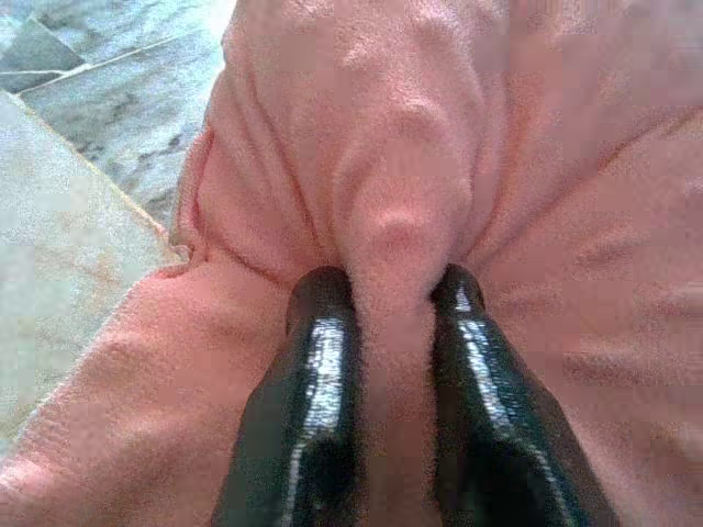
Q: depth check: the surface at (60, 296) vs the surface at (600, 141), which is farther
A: surface at (60, 296)
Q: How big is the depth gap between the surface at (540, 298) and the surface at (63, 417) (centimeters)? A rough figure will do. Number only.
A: 2
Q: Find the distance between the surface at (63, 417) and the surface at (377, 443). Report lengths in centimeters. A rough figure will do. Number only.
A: 6
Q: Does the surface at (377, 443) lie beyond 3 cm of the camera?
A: Yes.
